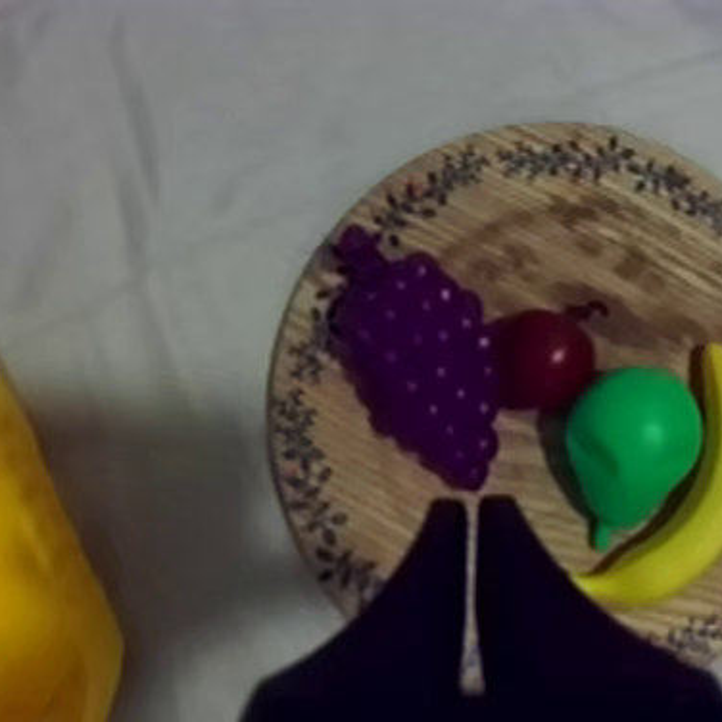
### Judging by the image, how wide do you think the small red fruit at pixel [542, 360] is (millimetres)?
Something like 47 mm.

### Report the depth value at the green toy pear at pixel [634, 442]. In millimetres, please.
Roughly 342 mm from the viewpoint.

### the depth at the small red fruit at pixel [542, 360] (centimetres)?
Around 35.8 cm.

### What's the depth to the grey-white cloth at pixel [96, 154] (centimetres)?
It's about 38.5 cm away.

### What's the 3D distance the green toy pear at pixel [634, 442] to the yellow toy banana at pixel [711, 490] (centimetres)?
It comes to 6.5 cm.

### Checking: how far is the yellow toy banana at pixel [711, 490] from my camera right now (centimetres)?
Its depth is about 37.0 cm.

